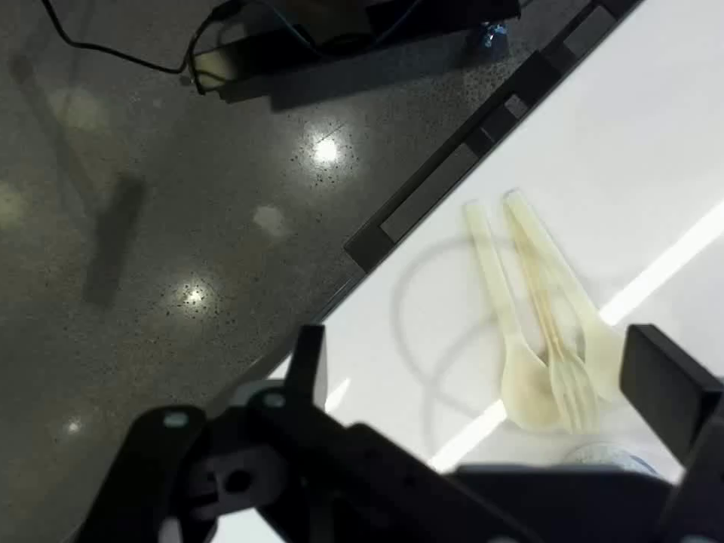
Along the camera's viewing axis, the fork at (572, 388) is 33 cm out.
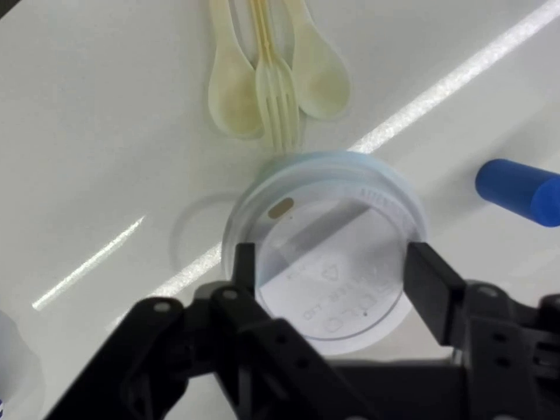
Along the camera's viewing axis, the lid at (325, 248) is 17 cm out.
